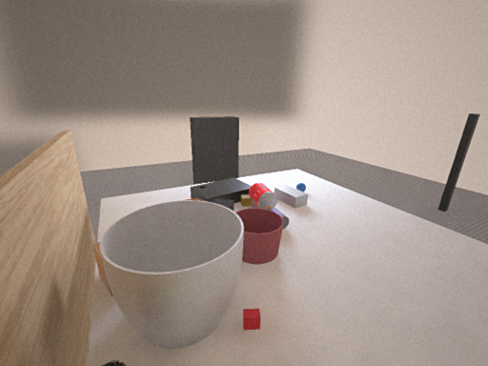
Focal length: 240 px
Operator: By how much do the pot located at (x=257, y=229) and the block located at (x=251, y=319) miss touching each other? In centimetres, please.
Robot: 14.8
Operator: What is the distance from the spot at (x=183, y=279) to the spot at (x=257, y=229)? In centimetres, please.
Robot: 39.0
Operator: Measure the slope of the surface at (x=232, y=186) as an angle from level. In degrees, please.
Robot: 0
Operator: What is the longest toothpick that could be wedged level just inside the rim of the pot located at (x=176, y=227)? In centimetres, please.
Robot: 21.5
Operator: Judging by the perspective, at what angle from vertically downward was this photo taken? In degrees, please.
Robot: 70
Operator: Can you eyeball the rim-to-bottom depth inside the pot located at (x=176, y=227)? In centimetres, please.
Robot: 16.9
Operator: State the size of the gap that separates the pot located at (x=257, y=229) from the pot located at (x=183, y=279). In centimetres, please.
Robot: 6.0
